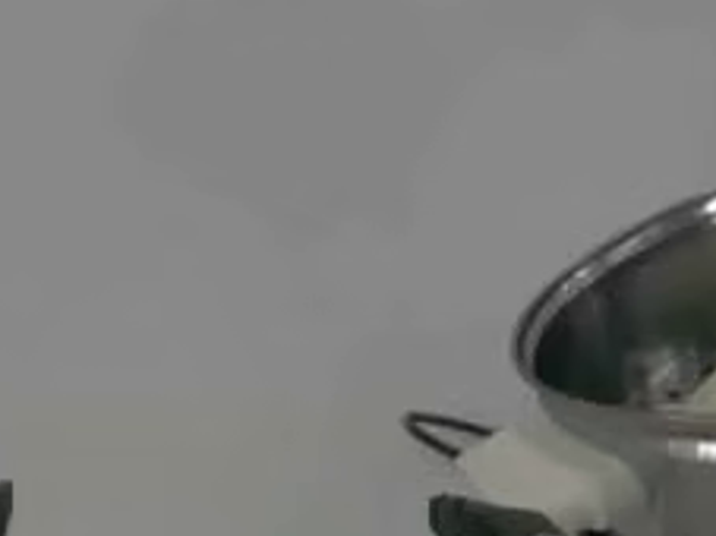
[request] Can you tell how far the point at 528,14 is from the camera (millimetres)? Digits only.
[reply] 682
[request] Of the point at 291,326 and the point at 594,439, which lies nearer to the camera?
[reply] point at 594,439
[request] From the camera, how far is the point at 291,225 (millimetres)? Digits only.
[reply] 659
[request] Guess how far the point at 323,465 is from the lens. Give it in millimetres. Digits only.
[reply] 687
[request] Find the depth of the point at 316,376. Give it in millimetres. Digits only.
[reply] 677
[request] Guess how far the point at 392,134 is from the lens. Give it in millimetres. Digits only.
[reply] 669
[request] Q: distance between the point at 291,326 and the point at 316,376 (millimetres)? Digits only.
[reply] 37
